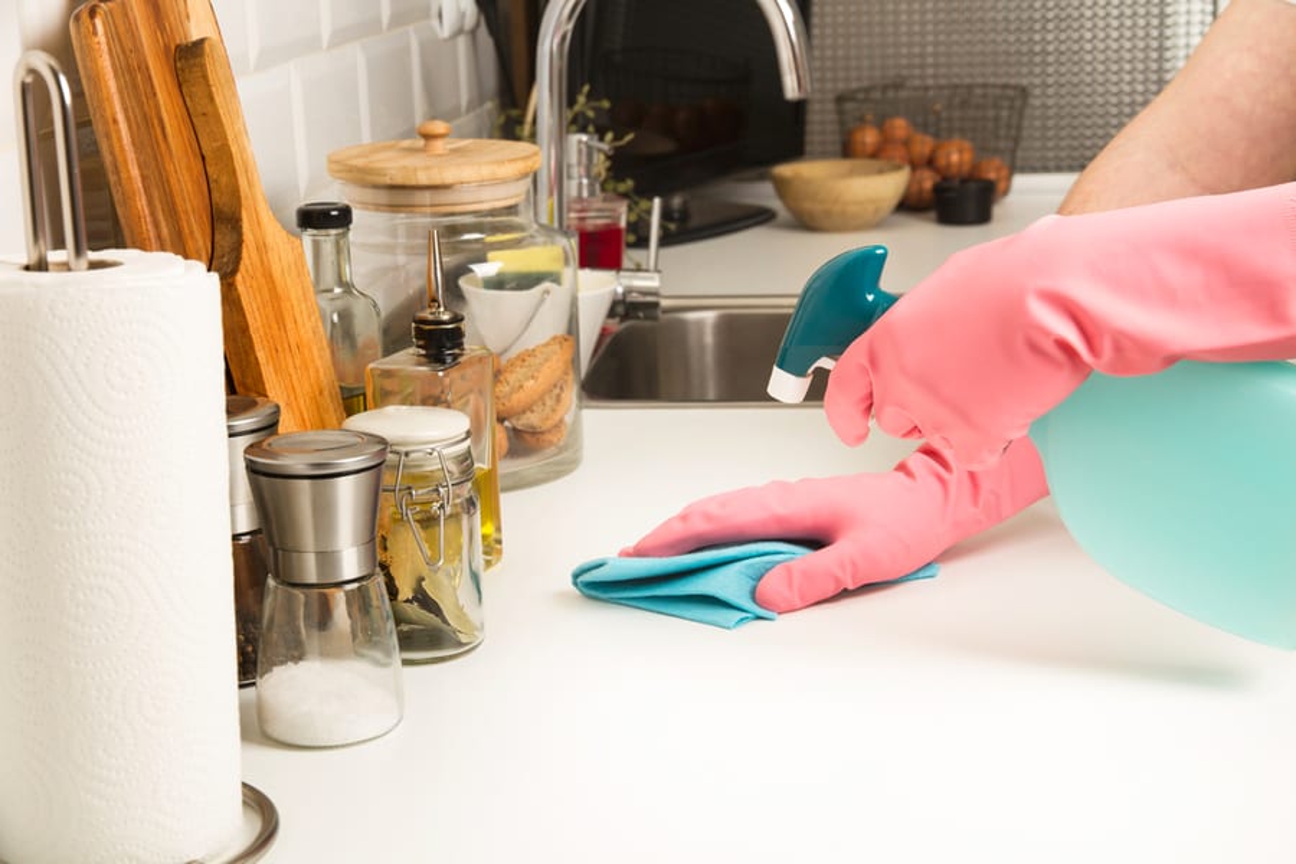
Is the large glass jar at pixel (475, 277) more than 25 cm wide, edge to edge?
(A) Yes (B) No
=> B
What's the depth of the large glass jar at pixel (475, 277) in this frame?
(A) 143 cm (B) 84 cm
=> A
Give the depth of the blue microfiber cloth at pixel (699, 581) relative to the camera.
(A) 26 cm (B) 122 cm (C) 57 cm (D) 264 cm
=> B
what is distance of the pink rubber glove at pixel (857, 520) to the camera
(A) 209 cm (B) 75 cm (C) 125 cm
=> C
Grasp planning: width of the glass oil bottle at pixel (450, 389)?
(A) 4 cm (B) 7 cm
=> B
Before the grasp: does the glass jar with salt at pixel (324, 591) fit within a 3 cm grip aperture?
(A) Yes (B) No
=> B
